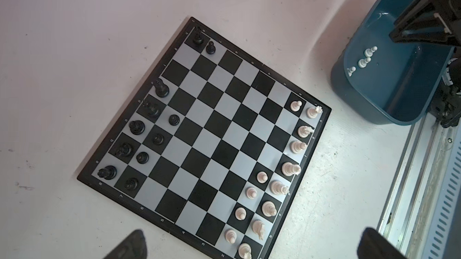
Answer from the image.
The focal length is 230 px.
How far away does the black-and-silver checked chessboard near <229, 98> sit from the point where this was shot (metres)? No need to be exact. 0.37
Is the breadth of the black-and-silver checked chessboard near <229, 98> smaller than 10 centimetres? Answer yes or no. No.
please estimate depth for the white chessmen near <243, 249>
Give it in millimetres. 324
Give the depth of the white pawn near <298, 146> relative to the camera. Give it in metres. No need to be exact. 0.36
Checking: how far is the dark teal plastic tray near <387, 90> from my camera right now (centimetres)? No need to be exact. 45
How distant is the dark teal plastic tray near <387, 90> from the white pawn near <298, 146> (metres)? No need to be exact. 0.23
